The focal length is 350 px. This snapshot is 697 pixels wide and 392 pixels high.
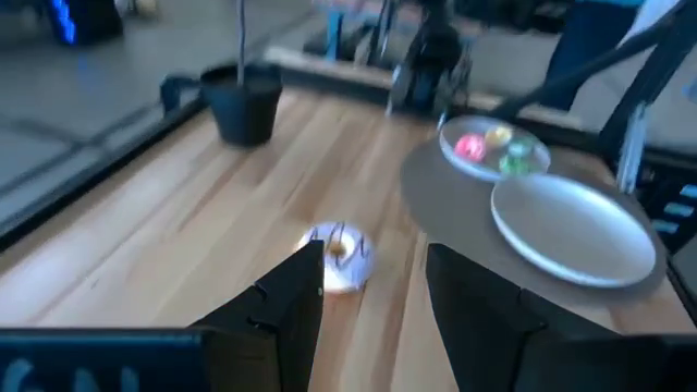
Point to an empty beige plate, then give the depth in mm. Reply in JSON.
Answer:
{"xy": [577, 222], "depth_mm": 510}

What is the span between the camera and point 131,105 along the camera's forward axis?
7.976 ft

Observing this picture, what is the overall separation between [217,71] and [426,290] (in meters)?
0.447

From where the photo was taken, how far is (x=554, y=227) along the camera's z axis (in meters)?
0.500

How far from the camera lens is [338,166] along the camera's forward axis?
0.569 metres

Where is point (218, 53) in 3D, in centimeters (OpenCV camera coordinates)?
(-126.6, -138.8, 334.3)

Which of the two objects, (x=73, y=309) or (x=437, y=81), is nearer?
(x=73, y=309)

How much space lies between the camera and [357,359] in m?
0.328

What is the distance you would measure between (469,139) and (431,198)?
16.8 centimetres

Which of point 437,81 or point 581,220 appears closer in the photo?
point 581,220

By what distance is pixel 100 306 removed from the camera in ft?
1.104

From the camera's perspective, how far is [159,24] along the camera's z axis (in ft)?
12.535

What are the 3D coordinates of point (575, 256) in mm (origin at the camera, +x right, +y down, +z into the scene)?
(291, 74, 454)

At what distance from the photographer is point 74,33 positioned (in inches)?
118.69

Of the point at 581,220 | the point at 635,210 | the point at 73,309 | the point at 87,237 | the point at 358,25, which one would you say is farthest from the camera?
the point at 358,25

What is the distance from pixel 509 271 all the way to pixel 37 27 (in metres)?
4.542

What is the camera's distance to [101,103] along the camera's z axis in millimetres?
2398

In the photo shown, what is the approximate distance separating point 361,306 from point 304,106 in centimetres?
47.5
